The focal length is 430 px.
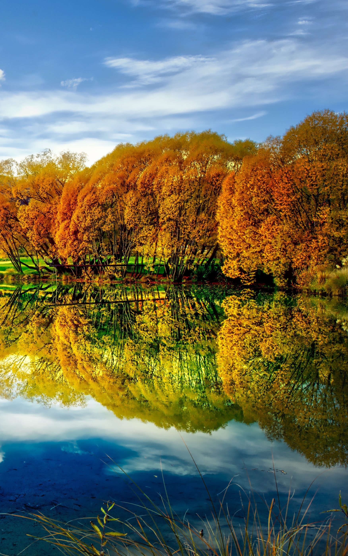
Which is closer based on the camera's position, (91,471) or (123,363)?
(91,471)

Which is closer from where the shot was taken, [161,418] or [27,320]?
[161,418]

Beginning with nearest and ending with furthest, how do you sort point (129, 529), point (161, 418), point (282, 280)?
1. point (129, 529)
2. point (161, 418)
3. point (282, 280)

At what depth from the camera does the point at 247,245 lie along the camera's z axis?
3130cm

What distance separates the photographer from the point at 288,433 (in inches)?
268

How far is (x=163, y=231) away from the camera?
37.1 meters

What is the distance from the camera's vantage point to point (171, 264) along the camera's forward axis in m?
38.3

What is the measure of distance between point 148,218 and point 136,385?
3187cm

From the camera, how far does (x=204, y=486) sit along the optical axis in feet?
17.3

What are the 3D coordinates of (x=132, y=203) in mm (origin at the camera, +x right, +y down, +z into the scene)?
(-3844, -6960, 40344)

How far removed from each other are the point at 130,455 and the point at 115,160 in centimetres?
4281

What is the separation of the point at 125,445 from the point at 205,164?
34928mm

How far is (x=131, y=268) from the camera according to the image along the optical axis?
153ft

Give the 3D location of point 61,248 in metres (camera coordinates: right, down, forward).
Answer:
(-11.48, -2.98, 44.19)

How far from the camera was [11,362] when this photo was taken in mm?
11625

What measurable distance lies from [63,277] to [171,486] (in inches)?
1697

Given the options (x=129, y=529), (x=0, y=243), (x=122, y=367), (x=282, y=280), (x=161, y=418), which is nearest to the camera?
(x=129, y=529)

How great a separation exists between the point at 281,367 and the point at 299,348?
2194 mm

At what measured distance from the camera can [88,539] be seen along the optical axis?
3941 mm

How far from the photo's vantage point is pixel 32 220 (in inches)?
1766

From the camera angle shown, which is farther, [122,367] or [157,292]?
[157,292]

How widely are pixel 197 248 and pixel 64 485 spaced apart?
3189cm

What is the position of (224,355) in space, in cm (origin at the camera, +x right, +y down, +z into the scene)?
(141, 216, 1202)
